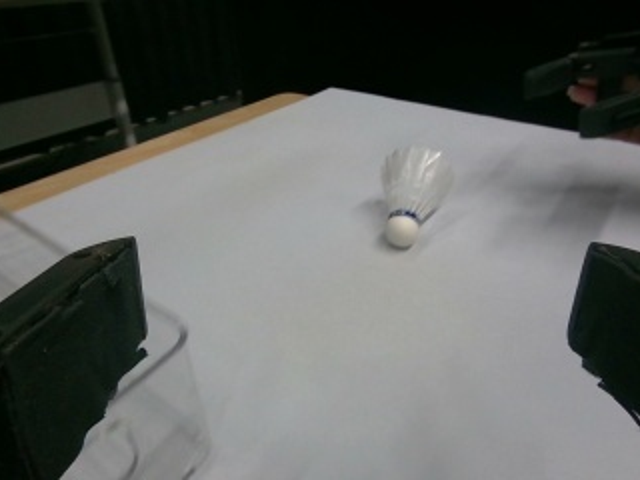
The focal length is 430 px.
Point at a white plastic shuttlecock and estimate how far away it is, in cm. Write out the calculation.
Location: (417, 177)
Edges: (387, 197), (443, 197)
Span in pixels = 443 - 387 = 56 px
Actual span ≈ 4.8 cm
Depth = focal length × actual span / span in pixels = 430 × 4.8 / 56 = 36.9 cm
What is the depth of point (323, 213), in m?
0.384
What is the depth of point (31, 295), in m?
0.069
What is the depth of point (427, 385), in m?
0.232
